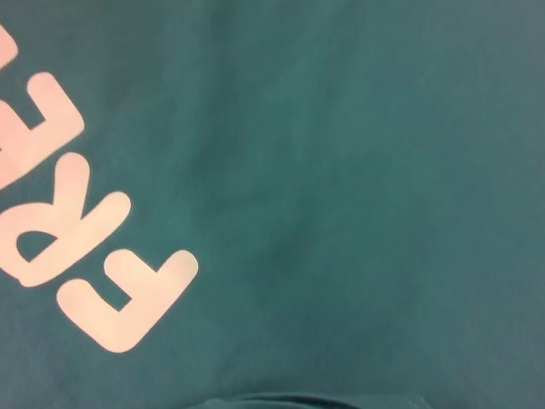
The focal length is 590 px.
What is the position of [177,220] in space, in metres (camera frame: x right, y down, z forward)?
(-0.039, 0.006, 0.247)

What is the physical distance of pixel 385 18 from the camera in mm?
330

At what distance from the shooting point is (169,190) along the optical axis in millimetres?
251

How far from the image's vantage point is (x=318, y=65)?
303mm

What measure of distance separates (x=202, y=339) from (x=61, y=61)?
5.23 inches

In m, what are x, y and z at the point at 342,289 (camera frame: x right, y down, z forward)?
(0.030, 0.037, 0.258)

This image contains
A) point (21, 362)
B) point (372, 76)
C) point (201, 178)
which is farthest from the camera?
point (372, 76)

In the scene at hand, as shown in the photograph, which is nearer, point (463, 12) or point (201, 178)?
point (201, 178)

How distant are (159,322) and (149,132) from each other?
82 mm

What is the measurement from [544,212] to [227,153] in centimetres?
17.1

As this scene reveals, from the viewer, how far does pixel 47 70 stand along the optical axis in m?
0.255

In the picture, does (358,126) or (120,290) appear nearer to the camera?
(120,290)

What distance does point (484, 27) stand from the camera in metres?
0.352

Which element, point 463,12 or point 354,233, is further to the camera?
point 463,12

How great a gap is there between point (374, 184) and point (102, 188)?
12.5 centimetres

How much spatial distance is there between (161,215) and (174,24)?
98 millimetres

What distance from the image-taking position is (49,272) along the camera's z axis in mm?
225

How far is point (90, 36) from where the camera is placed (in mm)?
268

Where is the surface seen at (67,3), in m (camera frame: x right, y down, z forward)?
(-0.092, -0.090, 0.271)

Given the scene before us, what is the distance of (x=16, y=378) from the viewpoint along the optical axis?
8.23 inches

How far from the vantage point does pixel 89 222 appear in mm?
237

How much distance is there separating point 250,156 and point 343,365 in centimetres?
9.9

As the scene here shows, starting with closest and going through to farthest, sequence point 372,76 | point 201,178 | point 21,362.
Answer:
point 21,362 < point 201,178 < point 372,76
